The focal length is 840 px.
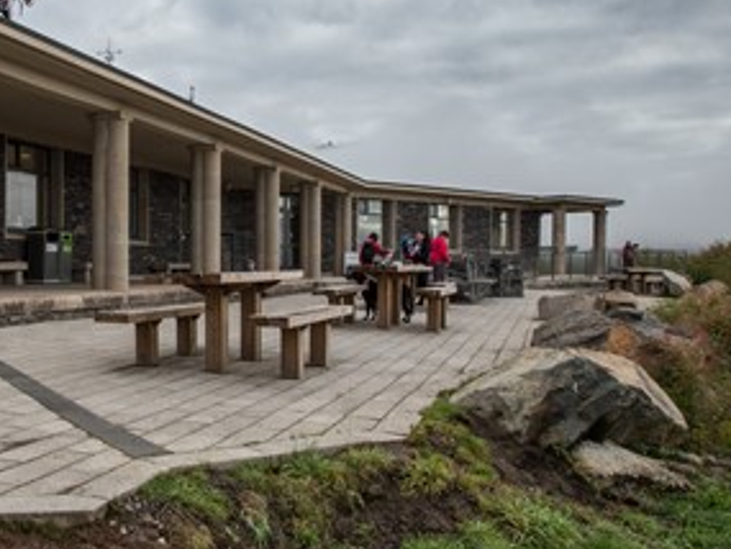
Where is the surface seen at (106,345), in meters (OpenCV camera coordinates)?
(-2.54, 0.70, 7.96)

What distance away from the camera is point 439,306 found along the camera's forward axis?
449 inches

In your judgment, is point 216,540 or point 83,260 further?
point 83,260

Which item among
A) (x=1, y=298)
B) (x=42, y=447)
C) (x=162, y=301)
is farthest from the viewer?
(x=162, y=301)

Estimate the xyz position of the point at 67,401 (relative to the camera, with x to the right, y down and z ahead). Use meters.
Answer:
(-1.84, 0.80, 4.97)

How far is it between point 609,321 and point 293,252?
21.3 m

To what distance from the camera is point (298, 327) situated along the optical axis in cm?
623

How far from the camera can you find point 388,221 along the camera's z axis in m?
31.6

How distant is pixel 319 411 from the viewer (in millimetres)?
5206

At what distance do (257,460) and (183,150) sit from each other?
14899 millimetres

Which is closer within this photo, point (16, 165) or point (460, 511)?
point (460, 511)

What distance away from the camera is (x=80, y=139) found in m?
16.3

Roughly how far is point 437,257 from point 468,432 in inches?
452

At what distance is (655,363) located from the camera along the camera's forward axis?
24.7ft

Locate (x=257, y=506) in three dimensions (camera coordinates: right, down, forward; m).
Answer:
(-0.44, 0.95, 3.41)

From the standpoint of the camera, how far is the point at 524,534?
403 cm

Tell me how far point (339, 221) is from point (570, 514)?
24569 mm

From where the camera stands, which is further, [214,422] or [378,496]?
[214,422]

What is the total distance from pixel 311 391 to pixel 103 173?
308 inches

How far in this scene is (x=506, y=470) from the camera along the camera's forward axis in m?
4.87

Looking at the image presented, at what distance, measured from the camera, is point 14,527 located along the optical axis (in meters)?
2.72

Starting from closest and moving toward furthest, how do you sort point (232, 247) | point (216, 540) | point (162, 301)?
point (216, 540) < point (162, 301) < point (232, 247)

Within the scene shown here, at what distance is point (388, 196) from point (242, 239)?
235 inches
